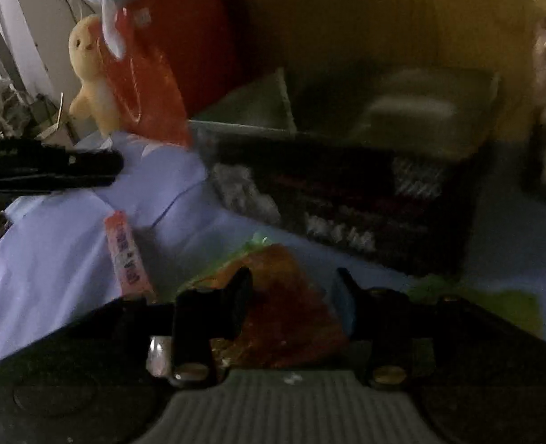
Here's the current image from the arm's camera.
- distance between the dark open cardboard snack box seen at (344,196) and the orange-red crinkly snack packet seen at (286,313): 0.072 metres
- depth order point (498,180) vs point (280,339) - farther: Point (498,180)
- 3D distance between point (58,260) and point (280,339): 0.280 metres
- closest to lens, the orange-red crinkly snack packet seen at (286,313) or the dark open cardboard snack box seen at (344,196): The orange-red crinkly snack packet
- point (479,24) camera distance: 0.214 metres
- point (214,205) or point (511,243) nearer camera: Point (511,243)
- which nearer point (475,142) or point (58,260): Point (475,142)
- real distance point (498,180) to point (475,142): 0.121 metres
